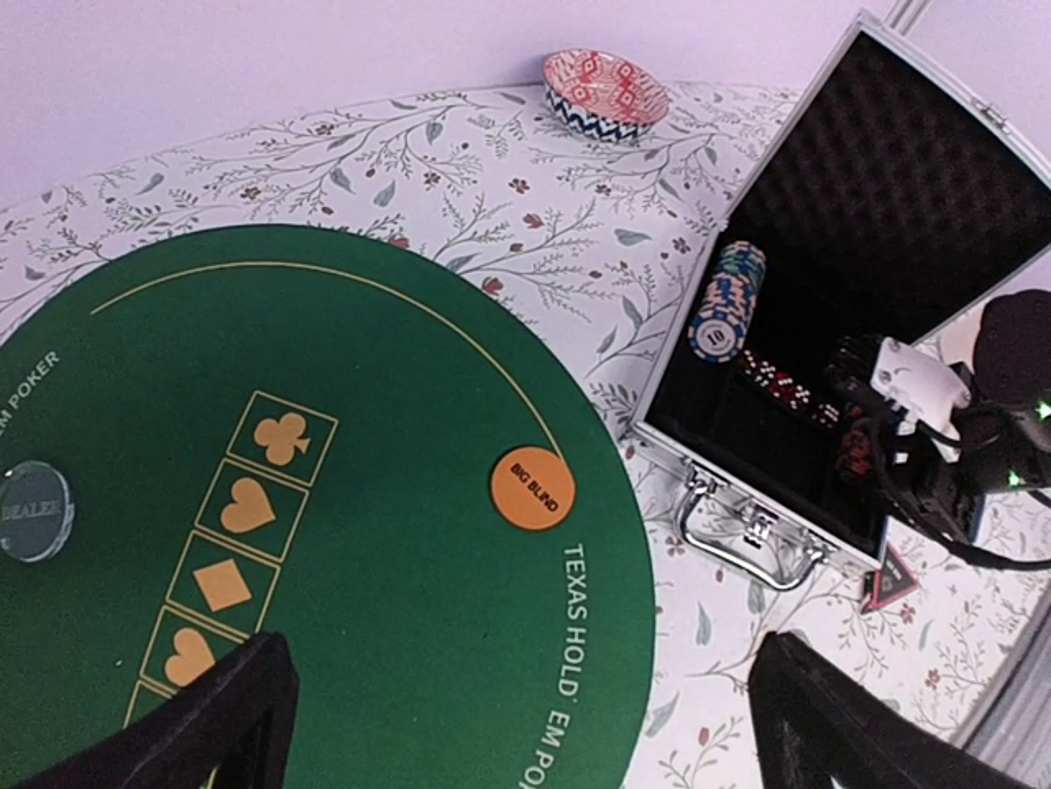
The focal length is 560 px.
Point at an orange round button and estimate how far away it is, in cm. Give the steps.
Location: (534, 485)
Edge pixels: (532, 447), (532, 530)
Size in pixels = 530 - 447 = 83 px
Physical size ≈ 4.8 cm
Depth = focal length · physical size / size in pixels = 560 · 4.8 / 83 = 32.4 cm
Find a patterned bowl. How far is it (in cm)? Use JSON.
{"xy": [603, 97], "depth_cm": 49.1}
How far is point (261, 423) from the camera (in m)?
0.30
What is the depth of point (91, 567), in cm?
23.7
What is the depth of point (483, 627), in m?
0.28
